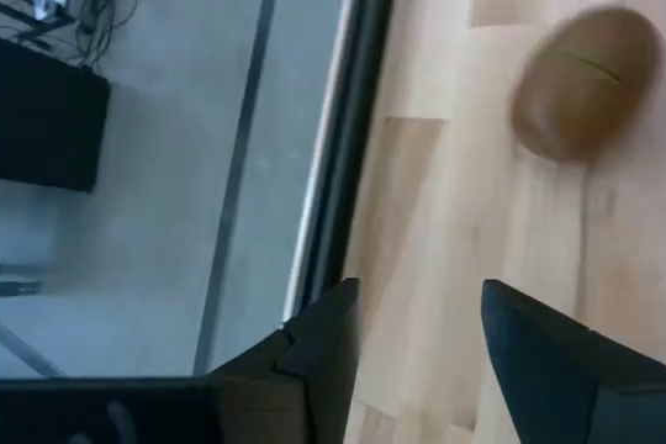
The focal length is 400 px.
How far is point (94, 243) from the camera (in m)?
1.874
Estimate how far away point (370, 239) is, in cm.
24.3
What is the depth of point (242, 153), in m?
1.448
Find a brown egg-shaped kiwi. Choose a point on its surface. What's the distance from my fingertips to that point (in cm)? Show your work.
Where the fingertips would meet: pixel (422, 295), depth ≈ 11.0 cm
Brown egg-shaped kiwi: pixel (592, 68), depth ≈ 15.0 cm
Forward = object depth - fingertip depth = 15.0 - 11.0 = 4.0 cm
Right of the fingertips ≈ 6.8 cm
Down from the fingertips ≈ -7.9 cm
Distance = √(forward² + right² + down²) = √(4.0² + 6.8² + (-7.9)²) = 11.2 cm
